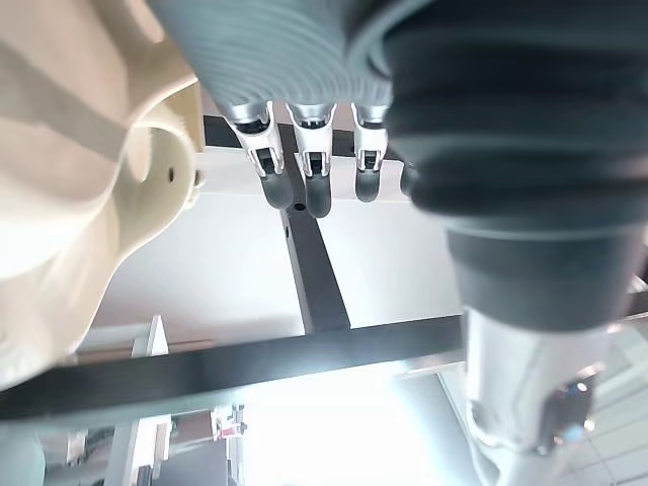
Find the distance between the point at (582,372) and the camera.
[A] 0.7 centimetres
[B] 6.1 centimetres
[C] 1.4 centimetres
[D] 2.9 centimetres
[B]
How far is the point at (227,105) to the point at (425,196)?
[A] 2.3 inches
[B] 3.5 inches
[A]
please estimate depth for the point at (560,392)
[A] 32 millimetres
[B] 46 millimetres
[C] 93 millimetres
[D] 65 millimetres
[D]
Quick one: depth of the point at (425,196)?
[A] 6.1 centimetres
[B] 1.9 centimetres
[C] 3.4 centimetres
[A]
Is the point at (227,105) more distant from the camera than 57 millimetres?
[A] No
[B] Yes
[B]
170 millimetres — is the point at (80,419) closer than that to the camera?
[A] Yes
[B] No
[A]
